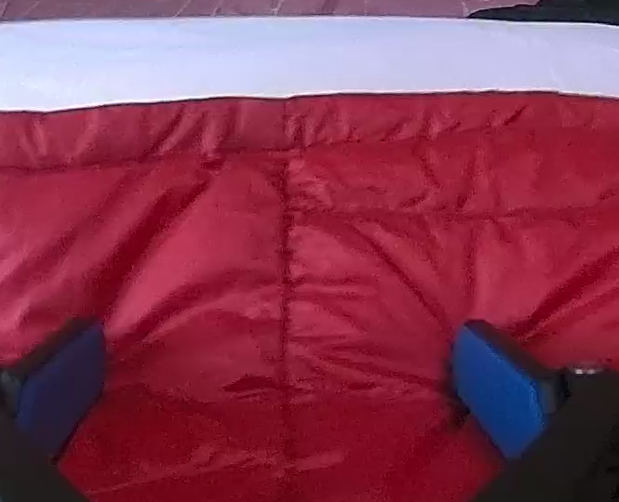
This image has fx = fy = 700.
what is distance between the padded jacket at column 484, row 246 and point column 243, row 76
Report lengths in cm. Reply in plain English.
Between the padded jacket at column 484, row 246 and point column 243, row 76, the distance is 17.3 centimeters.
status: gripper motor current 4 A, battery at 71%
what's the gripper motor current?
4 A
Give me the range from the camera to the padded jacket at column 484, row 246. Report lengths in cm. Reply in plain English.
From the lens, the padded jacket at column 484, row 246 is about 15.0 centimeters away.
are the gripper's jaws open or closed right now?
open, jaws apart
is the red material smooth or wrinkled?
wrinkled
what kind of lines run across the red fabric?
stitched seams
